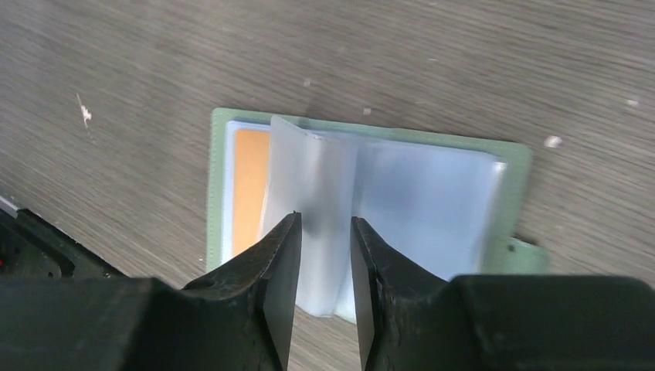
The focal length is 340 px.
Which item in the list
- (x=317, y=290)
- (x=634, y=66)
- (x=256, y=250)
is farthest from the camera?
(x=317, y=290)

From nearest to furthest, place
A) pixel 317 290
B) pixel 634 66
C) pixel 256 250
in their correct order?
pixel 256 250 < pixel 634 66 < pixel 317 290

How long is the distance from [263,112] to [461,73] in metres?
0.10

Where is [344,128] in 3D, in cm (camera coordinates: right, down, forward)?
(0.7, -2.9, 16.6)

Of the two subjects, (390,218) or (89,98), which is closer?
(390,218)

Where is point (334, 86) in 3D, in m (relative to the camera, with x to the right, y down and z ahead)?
(0.002, -0.050, 0.166)

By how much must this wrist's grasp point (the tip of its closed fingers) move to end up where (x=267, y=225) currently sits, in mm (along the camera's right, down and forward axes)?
(-31, 4, 35)

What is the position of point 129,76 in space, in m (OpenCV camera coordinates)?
(-0.126, -0.069, 0.209)

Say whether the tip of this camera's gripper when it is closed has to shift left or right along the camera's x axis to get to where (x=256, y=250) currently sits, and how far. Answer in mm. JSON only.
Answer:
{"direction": "left", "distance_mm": 19}

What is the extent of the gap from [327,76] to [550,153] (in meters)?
0.11

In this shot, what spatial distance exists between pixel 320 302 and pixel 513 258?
0.10 m

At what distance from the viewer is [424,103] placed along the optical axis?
0.15 meters

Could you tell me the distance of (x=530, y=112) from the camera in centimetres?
14.0

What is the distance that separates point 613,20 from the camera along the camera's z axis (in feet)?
0.41

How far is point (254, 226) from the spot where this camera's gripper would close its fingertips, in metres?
0.06

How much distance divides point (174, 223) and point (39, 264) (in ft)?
0.46

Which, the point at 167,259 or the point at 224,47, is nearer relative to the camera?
the point at 224,47

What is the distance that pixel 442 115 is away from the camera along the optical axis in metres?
0.15

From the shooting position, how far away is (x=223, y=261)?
0.677 ft

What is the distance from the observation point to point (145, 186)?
220mm

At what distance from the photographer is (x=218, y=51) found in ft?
0.60

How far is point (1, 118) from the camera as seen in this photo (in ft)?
0.85

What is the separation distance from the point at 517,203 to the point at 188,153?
0.18 meters

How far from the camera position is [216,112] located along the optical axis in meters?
0.19

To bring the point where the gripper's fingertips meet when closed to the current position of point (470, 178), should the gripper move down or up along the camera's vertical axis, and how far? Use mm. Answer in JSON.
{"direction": "up", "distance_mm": 21}

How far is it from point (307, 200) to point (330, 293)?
0.174 feet

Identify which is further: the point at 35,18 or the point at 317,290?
the point at 35,18
